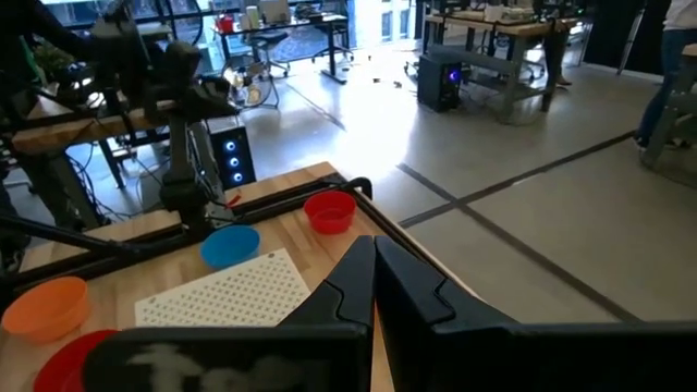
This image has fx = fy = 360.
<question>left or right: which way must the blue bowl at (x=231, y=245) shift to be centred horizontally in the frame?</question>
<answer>right</answer>
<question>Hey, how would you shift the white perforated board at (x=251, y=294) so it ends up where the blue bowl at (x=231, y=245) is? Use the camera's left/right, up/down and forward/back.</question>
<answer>11.6 cm left, then 2.7 cm up, then 27.5 cm forward</answer>
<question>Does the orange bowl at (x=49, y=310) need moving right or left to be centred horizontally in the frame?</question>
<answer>right</answer>
